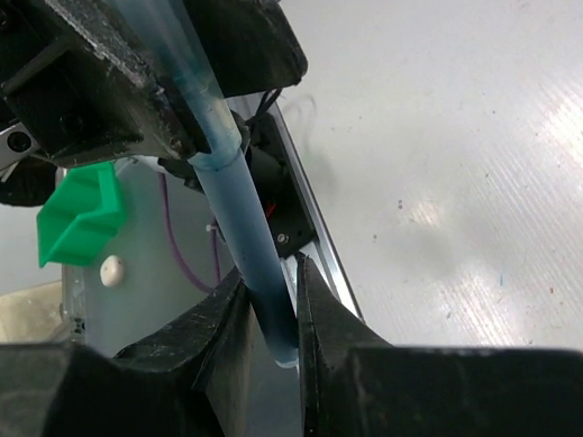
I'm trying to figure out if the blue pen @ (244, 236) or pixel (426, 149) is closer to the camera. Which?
blue pen @ (244, 236)
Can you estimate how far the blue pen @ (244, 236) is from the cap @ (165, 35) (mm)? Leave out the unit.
50
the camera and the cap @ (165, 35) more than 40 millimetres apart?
yep
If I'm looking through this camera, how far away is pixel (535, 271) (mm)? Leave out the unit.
341
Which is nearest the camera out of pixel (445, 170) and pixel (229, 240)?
pixel (229, 240)
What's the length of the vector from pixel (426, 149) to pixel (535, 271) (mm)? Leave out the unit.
150
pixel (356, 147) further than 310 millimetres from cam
yep
